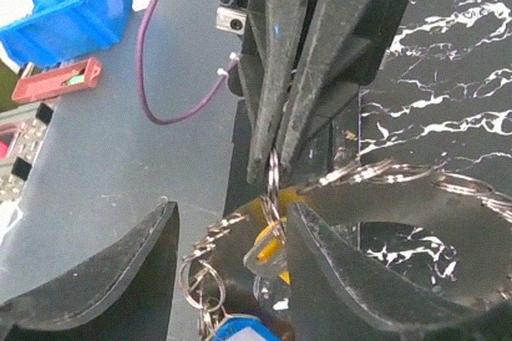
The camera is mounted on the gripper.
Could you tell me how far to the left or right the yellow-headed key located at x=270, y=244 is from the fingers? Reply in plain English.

Laterally, the yellow-headed key located at x=270, y=244 lies away from the gripper tips by 1.3cm to the right.

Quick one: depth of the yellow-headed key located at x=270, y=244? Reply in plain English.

From where the picture was taken, the yellow-headed key located at x=270, y=244 is about 17.1cm away.

